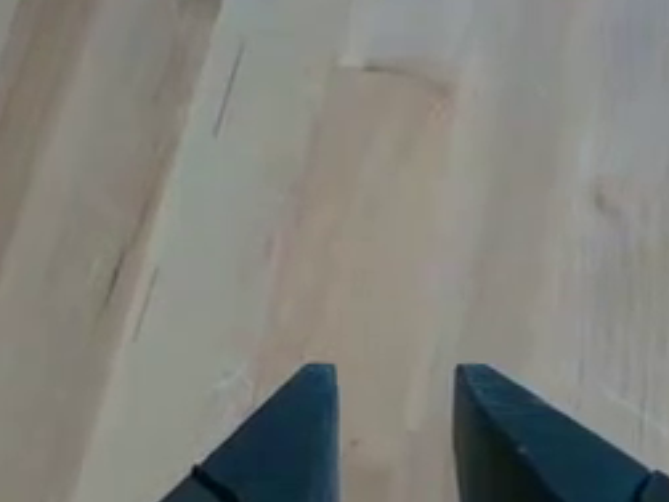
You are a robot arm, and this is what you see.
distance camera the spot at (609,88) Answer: 12.0 inches
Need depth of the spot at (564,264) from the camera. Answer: 11.0 inches
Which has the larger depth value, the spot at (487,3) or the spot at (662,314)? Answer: the spot at (487,3)
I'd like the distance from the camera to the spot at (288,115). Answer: 11.8 inches
